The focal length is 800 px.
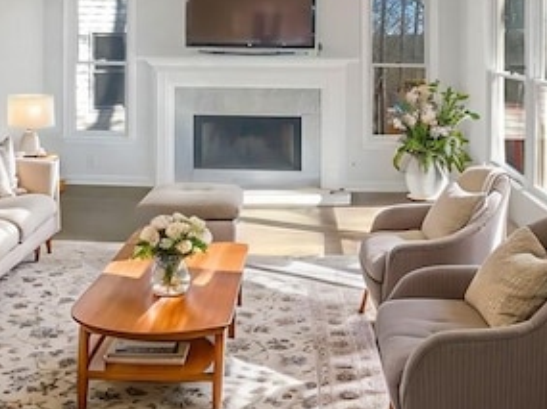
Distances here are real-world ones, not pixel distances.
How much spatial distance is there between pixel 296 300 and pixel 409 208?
89 centimetres

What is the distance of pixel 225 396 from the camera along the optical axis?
3589 mm

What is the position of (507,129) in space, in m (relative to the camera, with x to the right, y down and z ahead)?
(2.02, -0.65, 6.94)

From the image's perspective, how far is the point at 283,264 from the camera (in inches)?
226

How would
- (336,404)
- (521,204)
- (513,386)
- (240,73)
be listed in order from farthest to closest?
(240,73) → (521,204) → (336,404) → (513,386)

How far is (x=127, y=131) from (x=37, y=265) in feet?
10.4

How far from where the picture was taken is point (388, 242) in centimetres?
428

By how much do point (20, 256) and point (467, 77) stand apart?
4871 millimetres

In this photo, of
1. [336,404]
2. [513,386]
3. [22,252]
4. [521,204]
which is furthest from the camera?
[521,204]

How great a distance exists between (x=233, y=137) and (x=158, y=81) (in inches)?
38.4

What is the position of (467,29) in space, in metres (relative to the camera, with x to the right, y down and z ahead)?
(1.94, -1.75, 7.95)

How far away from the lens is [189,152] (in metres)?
8.42

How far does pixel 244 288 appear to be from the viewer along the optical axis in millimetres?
5147

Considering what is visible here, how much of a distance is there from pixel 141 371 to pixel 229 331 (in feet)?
3.02

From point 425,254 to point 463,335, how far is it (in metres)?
1.22

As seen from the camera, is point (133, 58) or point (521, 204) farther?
point (133, 58)

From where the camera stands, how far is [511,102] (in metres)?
6.78

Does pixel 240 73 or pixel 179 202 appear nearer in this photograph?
pixel 179 202

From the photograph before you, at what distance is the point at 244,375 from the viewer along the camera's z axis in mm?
3827

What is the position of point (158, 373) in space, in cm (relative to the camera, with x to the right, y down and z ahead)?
(-48, 70, 338)

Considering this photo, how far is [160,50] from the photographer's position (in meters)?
8.35

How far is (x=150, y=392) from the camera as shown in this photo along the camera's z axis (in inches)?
143
